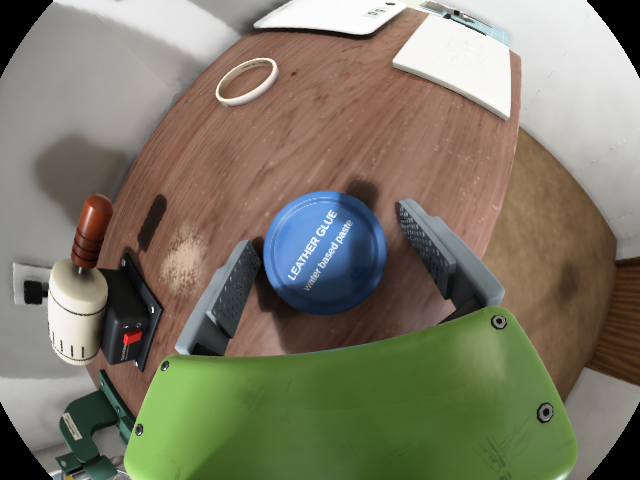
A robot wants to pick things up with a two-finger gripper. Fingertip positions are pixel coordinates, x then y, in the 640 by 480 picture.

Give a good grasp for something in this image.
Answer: [[217, 102], [279, 65]]

